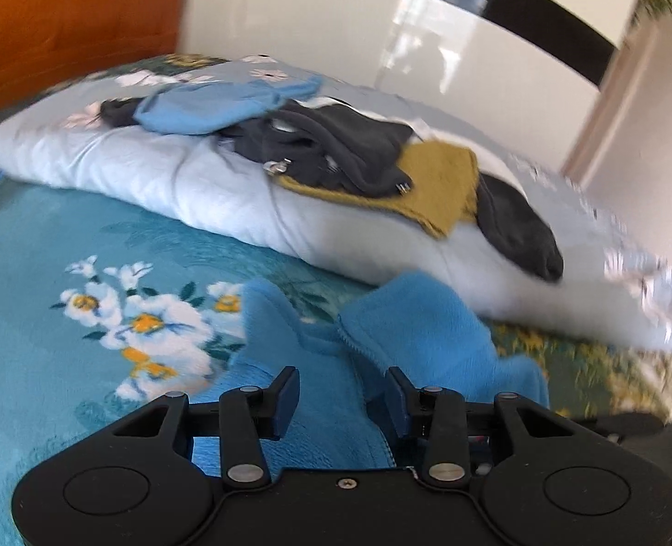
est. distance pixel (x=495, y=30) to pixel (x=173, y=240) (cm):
162.1
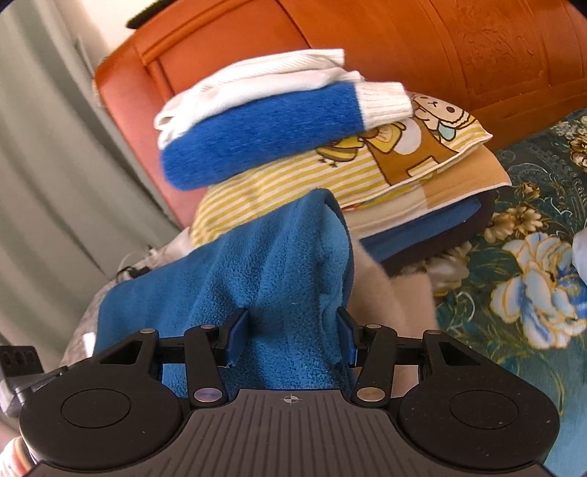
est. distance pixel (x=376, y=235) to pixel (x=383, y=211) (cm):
3.5
